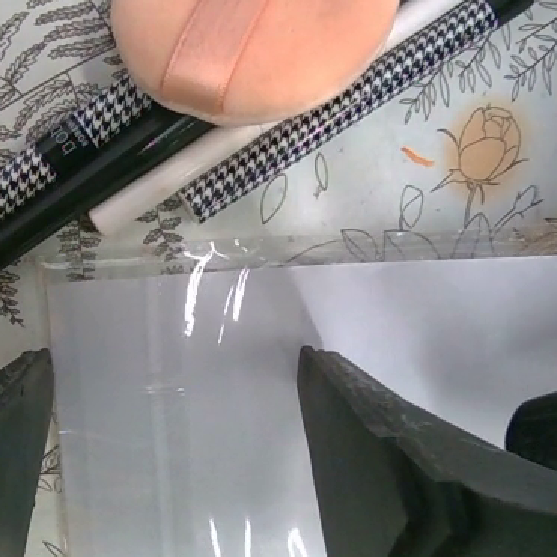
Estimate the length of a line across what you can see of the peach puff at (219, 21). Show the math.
Actual span ≈ 5.7 cm
Opposite edges: (112, 21), (392, 21)
Apparent span = 392 − 112 = 280 px
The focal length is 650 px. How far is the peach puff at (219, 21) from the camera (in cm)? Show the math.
Depth = focal length × actual span ÷ apparent span = 650 × 5.7 ÷ 280 = 13.2 cm
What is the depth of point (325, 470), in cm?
12.9
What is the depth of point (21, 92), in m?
0.147
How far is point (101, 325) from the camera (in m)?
0.152
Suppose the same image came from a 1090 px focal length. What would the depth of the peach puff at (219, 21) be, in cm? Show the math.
Depth = focal length × actual span ÷ apparent span = 1090 × 5.7 ÷ 280 = 22.2 cm
